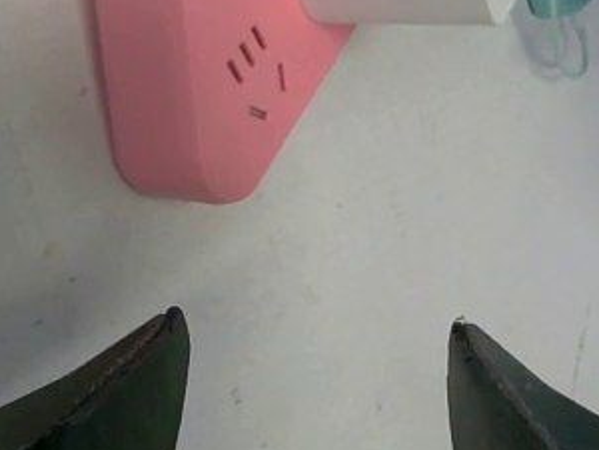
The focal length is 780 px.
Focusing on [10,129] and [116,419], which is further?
[10,129]

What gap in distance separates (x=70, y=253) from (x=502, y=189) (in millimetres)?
223

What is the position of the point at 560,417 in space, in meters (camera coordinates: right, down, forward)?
(0.032, 0.024, 0.094)

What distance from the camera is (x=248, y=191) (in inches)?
8.22

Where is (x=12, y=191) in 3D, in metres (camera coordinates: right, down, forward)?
(-0.069, -0.008, 0.194)

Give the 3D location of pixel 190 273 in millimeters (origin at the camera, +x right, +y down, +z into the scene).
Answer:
(-32, 14, 233)

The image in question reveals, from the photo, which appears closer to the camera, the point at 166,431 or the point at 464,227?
the point at 166,431

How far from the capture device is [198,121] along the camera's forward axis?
19.3 centimetres

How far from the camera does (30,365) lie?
0.649ft

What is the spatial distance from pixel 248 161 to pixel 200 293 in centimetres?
5.0

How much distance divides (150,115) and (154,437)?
3.70 inches

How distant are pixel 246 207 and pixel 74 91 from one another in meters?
0.07

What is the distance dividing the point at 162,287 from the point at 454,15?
0.11 metres

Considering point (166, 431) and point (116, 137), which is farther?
point (116, 137)

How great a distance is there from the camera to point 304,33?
0.715 feet

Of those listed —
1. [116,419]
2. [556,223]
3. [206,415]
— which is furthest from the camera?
[556,223]

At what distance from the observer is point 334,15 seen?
214mm

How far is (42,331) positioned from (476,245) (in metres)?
0.21

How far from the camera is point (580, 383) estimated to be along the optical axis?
43.2 centimetres

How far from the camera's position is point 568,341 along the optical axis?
420mm

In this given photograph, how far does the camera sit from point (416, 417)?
31.9 centimetres

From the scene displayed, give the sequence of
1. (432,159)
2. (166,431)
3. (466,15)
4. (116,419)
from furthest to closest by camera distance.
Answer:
(432,159) → (466,15) → (166,431) → (116,419)

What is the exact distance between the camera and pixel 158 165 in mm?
203
